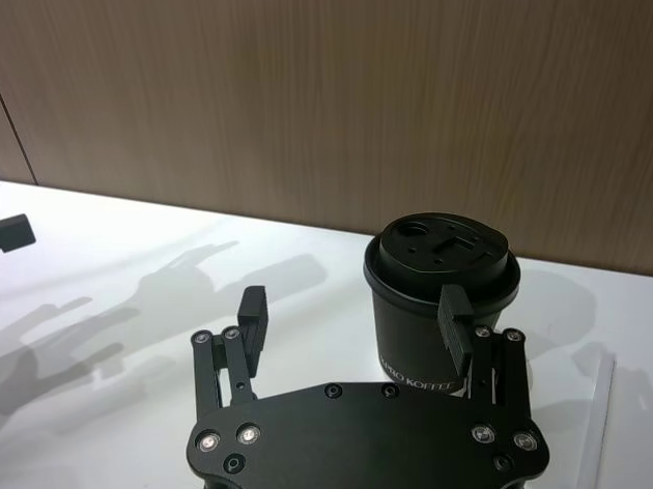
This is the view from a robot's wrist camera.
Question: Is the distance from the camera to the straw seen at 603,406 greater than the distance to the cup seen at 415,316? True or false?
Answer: true

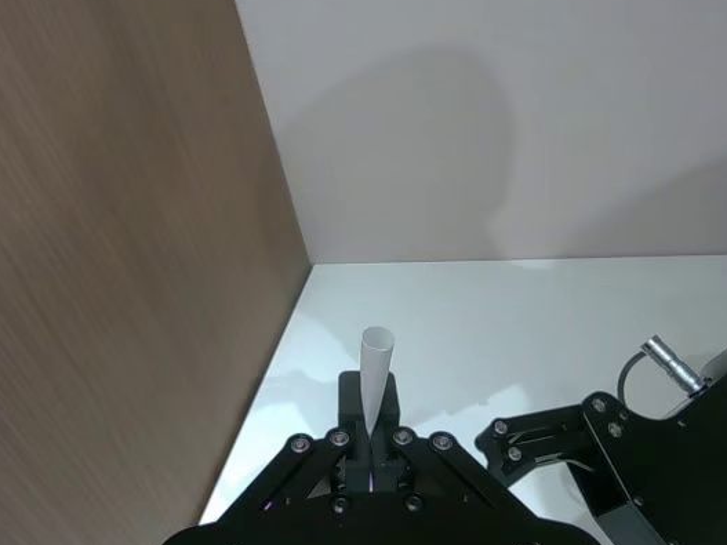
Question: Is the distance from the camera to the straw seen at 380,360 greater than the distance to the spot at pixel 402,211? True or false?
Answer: false

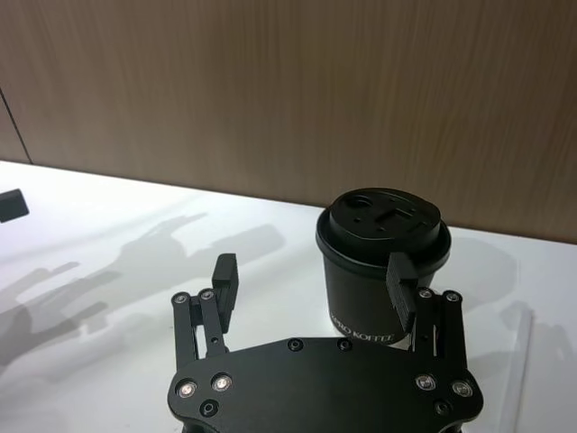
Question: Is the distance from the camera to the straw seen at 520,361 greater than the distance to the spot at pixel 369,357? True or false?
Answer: true

